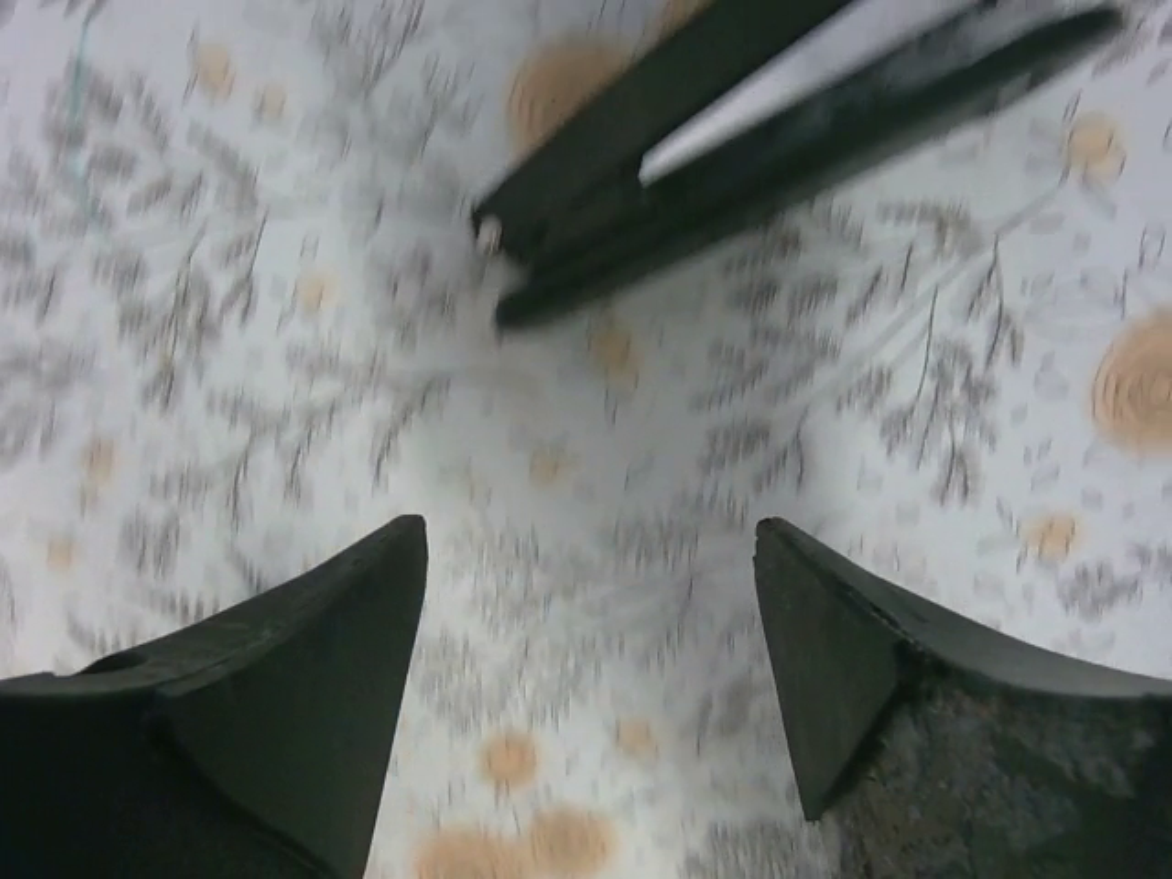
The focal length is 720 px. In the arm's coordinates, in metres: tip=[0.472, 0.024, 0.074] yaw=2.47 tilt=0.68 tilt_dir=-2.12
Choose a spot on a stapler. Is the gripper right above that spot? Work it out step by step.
Stapler: at (605, 206)
Where the gripper would land: (615, 461)
Error right in the picture ~ 0.000 m
Error up in the picture ~ 0.072 m
Picture right, in the arm's axes = (cos(yaw), sin(yaw)) = (cos(2.47), sin(2.47)) = (-0.783, 0.622)
Picture up, in the arm's axes = (-sin(yaw), cos(yaw)) = (-0.622, -0.783)
Move = error right * picture right + error up * picture up = 0.000 * (-0.783, 0.622) + 0.072 * (-0.622, -0.783) = (-0.045, -0.056) m
New position = tip + move = (0.472, 0.024) + (-0.045, -0.056) = (0.427, -0.032) m
Distance to move = sqrt((-0.045)**2 + (-0.056)**2) = 0.072 m
Lined up (within 0.02 m)? 0.072 >= 0.02, so no
